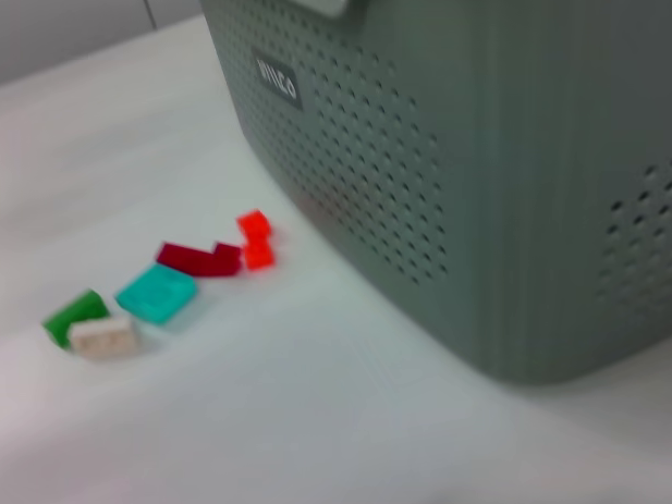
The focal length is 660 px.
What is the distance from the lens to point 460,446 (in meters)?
0.273

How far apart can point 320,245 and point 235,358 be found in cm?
9.1

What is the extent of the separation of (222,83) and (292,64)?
0.995ft

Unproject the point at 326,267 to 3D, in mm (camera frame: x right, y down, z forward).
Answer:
(-6, 9, 376)

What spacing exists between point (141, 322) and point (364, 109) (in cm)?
18.8

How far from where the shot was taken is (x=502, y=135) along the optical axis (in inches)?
7.83

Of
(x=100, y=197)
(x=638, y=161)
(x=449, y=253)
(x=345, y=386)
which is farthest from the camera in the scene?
(x=100, y=197)

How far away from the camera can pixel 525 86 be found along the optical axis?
0.183 metres

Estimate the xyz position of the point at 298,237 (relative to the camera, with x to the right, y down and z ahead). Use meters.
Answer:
(-0.022, -0.009, 0.399)

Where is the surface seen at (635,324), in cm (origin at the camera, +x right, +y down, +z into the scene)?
(12.0, 2.9, 26.5)

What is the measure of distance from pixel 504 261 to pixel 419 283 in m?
0.062

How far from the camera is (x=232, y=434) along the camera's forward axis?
29.8 centimetres

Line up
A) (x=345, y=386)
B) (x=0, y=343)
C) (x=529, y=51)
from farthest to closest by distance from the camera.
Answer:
(x=0, y=343) > (x=345, y=386) > (x=529, y=51)

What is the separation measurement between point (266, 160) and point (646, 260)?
0.810 ft

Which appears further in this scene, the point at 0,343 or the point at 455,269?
the point at 0,343

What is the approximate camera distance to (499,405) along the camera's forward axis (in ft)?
0.934

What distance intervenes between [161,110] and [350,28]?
36.0 centimetres

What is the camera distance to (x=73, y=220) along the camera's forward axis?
0.454 meters

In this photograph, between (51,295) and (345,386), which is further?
(51,295)

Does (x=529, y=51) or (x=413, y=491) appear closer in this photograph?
(x=529, y=51)

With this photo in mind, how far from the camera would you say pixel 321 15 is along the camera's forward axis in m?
0.247

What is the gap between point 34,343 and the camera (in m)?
0.366

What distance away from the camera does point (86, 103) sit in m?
0.593
